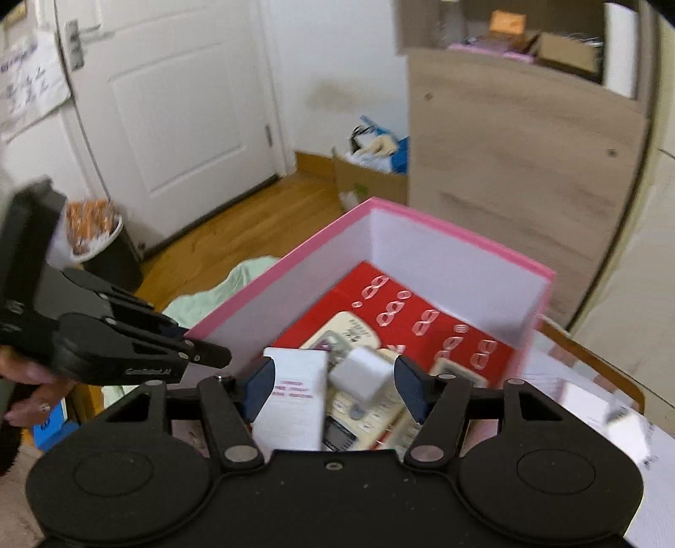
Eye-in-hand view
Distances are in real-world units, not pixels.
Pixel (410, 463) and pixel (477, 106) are 22.9 inches apart.
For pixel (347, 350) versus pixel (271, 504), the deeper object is pixel (347, 350).
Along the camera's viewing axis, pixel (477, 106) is 17.5 inches out.
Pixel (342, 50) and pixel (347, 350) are 45.3 inches apart.
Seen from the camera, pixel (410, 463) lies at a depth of 2.1 inches.
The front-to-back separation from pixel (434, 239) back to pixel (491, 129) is 6.1 inches.
